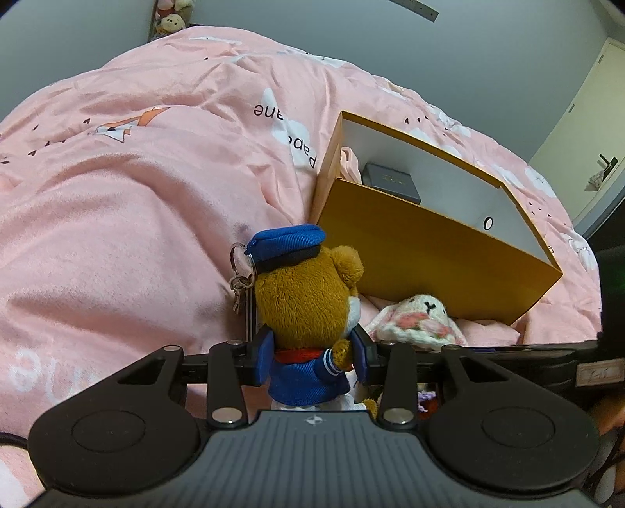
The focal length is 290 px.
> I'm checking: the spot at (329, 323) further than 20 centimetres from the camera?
No
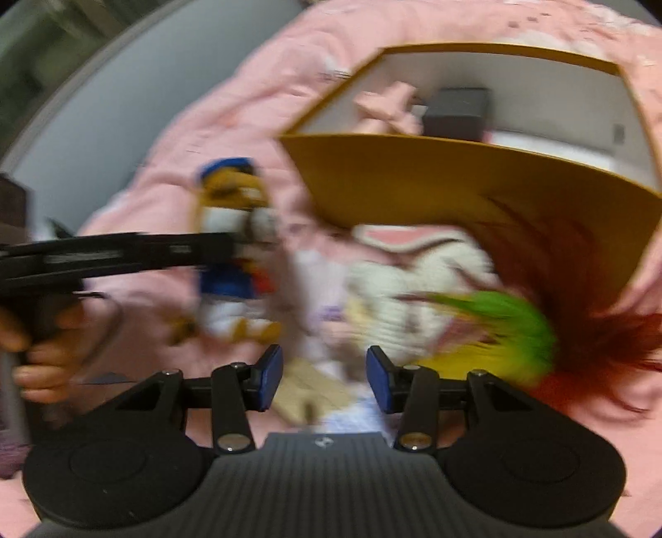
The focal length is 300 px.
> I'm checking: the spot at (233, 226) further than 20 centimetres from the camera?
No
